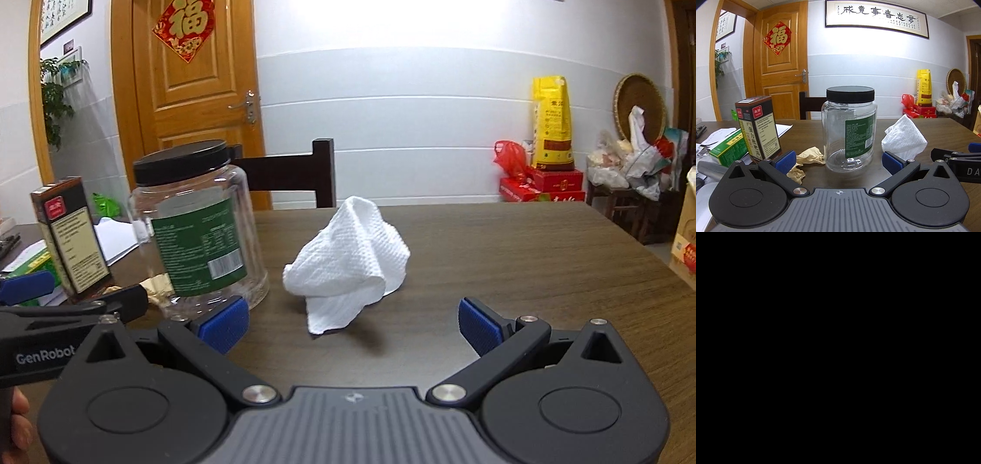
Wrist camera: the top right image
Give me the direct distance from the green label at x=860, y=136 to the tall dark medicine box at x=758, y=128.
Roughly 20 cm.
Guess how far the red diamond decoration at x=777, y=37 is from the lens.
142 cm.
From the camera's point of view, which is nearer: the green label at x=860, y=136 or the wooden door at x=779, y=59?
Pretty sure it's the green label.
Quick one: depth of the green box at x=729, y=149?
The green box at x=729, y=149 sits about 24 cm away.
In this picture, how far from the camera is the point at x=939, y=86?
Looks like 175 cm.
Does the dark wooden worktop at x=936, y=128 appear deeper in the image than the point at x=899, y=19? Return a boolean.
False
